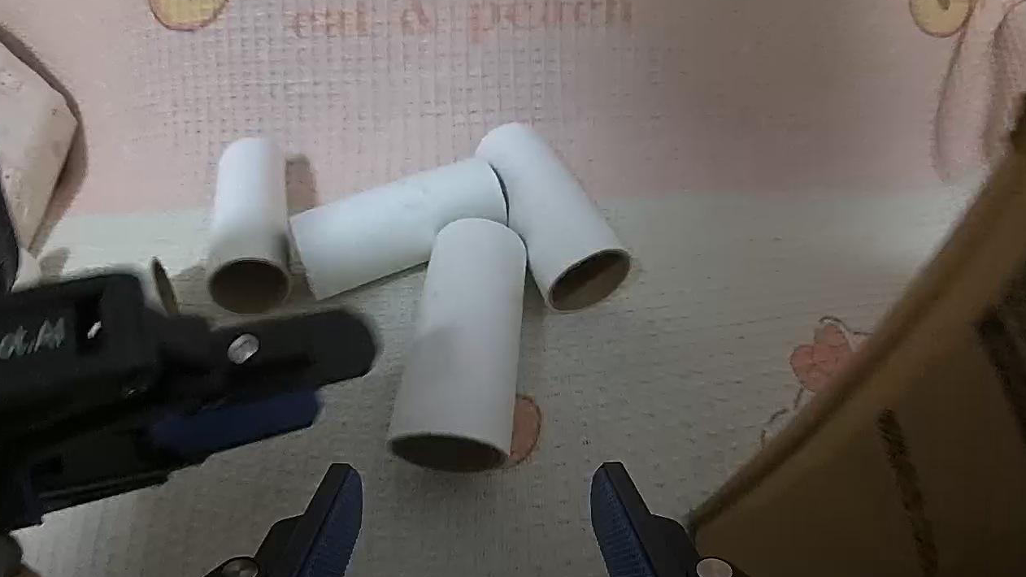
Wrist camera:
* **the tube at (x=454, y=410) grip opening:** 4.0 centimeters
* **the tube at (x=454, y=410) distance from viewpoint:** 16.5 centimeters
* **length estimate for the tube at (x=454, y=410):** 10.7 centimeters
